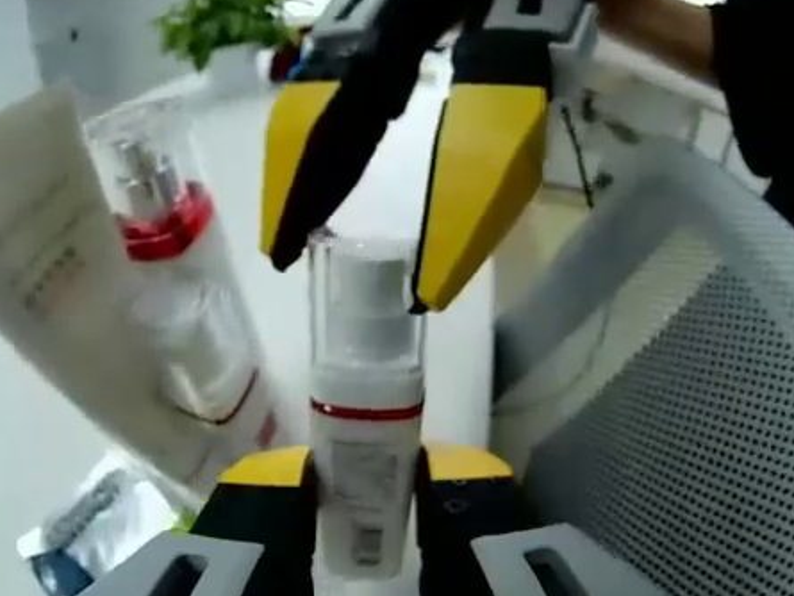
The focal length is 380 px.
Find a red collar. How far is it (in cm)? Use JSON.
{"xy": [163, 229], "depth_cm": 11.5}
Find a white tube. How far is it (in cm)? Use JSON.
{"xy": [38, 256], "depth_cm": 7.1}
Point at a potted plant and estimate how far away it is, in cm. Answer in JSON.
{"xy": [225, 9], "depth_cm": 67.5}
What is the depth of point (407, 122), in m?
0.556
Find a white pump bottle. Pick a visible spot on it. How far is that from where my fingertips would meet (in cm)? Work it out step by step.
Where the fingertips would meet: pixel (344, 430), depth: about 12.4 cm
White pump bottle: pixel (366, 434), depth: about 8.7 cm
Ahead = object depth - fingertip depth = 8.7 - 12.4 = -3.7 cm
Right of the fingertips: about 0.6 cm
Down from the fingertips: about -1.4 cm
Distance = sqrt(ahead^2 + right^2 + down^2) = sqrt((-3.7)^2 + 0.6^2 + (-1.4)^2) = 4.0 cm
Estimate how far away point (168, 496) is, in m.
0.159
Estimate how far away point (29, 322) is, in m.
0.069
